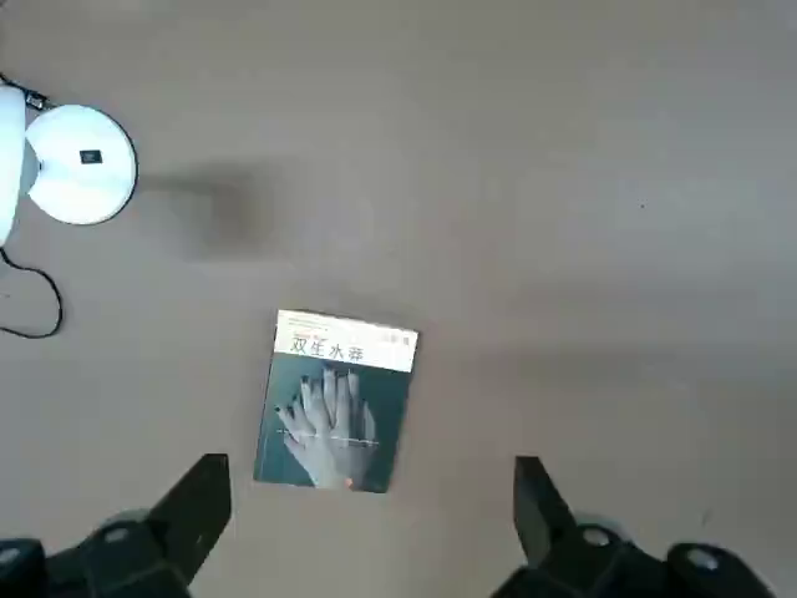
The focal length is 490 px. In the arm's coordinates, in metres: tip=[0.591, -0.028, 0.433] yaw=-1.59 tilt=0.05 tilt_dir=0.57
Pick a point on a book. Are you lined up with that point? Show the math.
Book: at (341, 370)
Where the gripper would land: (410, 317)
Offset right in the picture: about -0.081 m
Offset up in the picture: about -0.062 m
Picture right, in the arm's axes = (cos(yaw), sin(yaw)) = (cos(-1.59), sin(-1.59)) = (-0.019, -1.000)
Picture up, in the arm's axes = (-sin(yaw), cos(yaw)) = (1.000, -0.019)
Move = offset right * picture right + offset up * picture up = -0.081 * (-0.019, -1.000) + (-0.062) * (1.000, -0.019) = (-0.060, 0.082) m
New position = tip + move = (0.591, -0.028) + (-0.060, 0.082) = (0.531, 0.054) m
Length of the move = sqrt((-0.060)^2 + 0.082^2) = 0.102 m
Lined up (within 0.02 m)? 0.102 >= 0.02, so no
